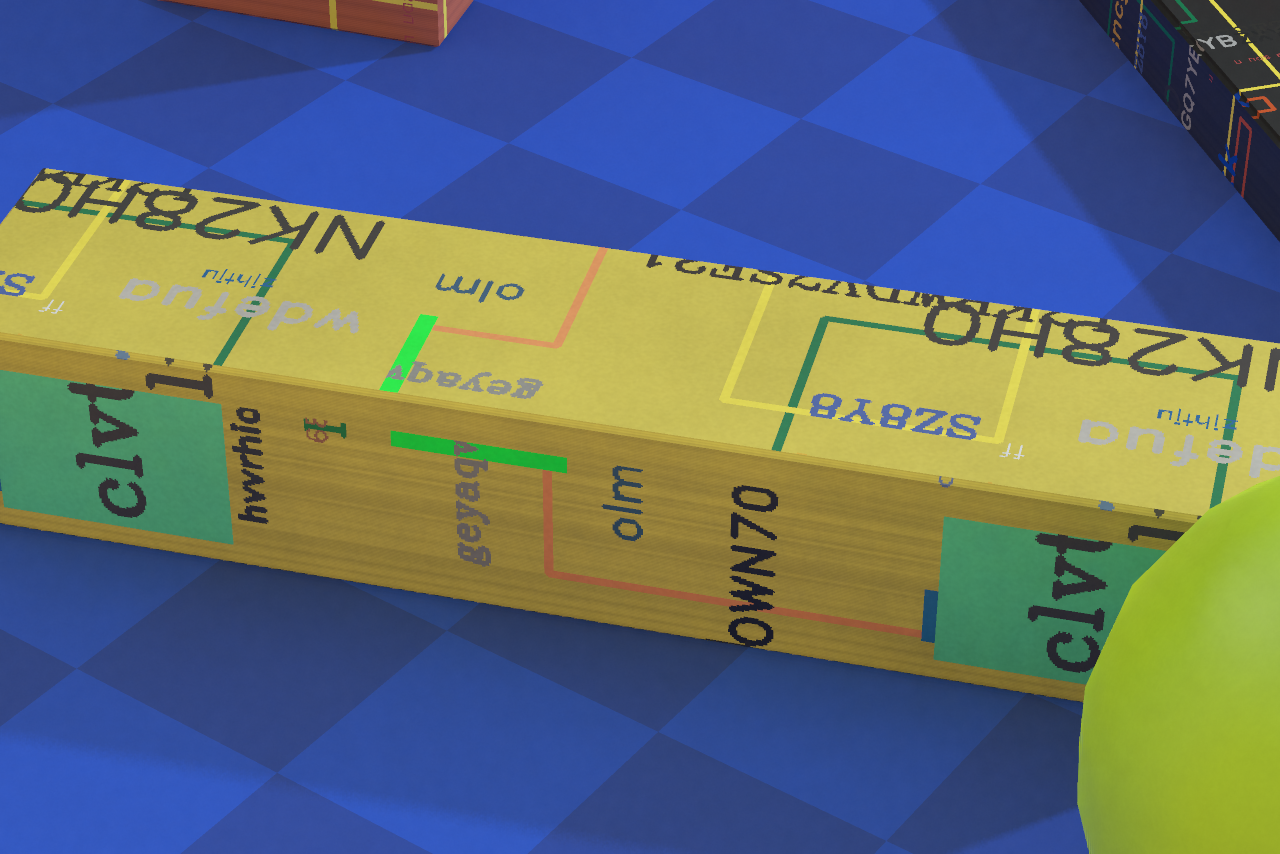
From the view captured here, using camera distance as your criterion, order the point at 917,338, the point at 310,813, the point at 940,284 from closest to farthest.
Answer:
the point at 310,813
the point at 917,338
the point at 940,284

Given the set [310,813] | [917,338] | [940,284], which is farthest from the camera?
[940,284]

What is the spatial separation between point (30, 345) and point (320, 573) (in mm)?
54

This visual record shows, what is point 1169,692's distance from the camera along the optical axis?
0.379 metres

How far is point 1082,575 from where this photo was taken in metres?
0.450

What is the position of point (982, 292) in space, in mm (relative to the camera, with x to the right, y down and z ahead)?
(57, -22, 547)

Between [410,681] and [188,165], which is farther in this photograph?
[188,165]

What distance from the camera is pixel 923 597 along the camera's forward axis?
459 millimetres

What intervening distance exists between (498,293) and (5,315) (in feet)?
0.234

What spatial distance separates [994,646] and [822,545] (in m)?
0.028

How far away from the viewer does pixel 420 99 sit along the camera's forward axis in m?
0.597

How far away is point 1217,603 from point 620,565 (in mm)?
113

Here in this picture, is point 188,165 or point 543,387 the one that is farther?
point 188,165

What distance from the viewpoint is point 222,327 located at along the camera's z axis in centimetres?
47.5

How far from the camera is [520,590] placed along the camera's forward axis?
18.77 inches

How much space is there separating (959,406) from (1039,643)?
35 mm

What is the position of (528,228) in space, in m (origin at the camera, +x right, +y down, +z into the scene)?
(-0.019, -0.034, 0.562)

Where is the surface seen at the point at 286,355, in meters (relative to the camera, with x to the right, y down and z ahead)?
(-0.050, -0.010, 0.470)

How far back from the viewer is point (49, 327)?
1.558ft

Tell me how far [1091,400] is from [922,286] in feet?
0.298

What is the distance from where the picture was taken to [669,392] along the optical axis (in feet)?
1.518

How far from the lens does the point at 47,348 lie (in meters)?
0.473
